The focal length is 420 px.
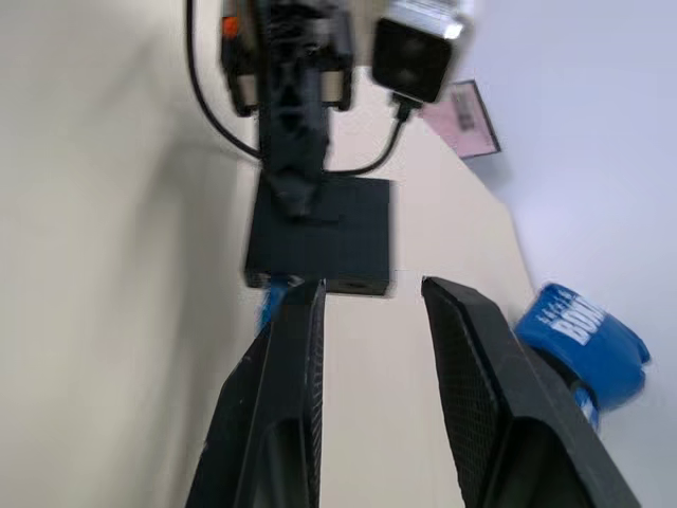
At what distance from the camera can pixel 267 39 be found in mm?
158

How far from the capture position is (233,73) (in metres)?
0.17

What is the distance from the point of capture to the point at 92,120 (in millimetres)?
229

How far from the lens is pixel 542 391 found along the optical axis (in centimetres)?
6.2

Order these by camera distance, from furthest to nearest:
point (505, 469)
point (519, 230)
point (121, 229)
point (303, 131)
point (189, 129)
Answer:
1. point (519, 230)
2. point (189, 129)
3. point (121, 229)
4. point (303, 131)
5. point (505, 469)

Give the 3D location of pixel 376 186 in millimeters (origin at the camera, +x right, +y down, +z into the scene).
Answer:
(18, -27, 172)

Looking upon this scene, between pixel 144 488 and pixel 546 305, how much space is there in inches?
17.35

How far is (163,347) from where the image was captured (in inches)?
7.85

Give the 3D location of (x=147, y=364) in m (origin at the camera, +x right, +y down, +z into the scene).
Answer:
(-0.085, 0.051, 0.190)

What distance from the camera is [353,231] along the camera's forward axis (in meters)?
0.16

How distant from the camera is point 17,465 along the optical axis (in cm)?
14.2

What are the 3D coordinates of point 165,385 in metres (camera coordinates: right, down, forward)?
(-0.078, 0.061, 0.192)

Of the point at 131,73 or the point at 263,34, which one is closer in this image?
the point at 263,34

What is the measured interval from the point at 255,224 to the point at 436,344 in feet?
0.30

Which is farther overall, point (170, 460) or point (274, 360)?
point (170, 460)

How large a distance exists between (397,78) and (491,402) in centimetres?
17.1

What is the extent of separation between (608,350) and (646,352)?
0.249ft

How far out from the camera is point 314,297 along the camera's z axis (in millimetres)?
82

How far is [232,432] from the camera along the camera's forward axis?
0.198 ft

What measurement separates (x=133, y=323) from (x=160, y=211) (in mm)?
70

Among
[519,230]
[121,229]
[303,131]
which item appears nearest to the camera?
[303,131]

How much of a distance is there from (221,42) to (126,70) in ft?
0.42

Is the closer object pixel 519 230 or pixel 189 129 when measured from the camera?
pixel 189 129
